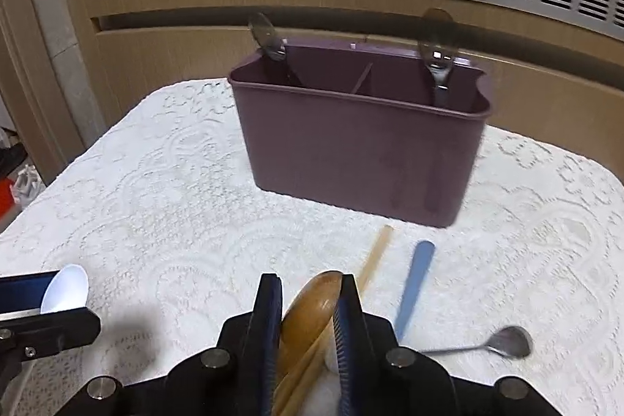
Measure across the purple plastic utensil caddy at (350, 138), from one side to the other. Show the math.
Actual span: about 13.3 cm
Edges: (336, 205), (370, 45)
Apparent span = sqrt((370 - 336)^2 + (205 - 45)^2) = 164 px
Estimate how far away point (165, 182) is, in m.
0.342
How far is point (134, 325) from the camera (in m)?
0.231
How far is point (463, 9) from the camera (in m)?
0.295
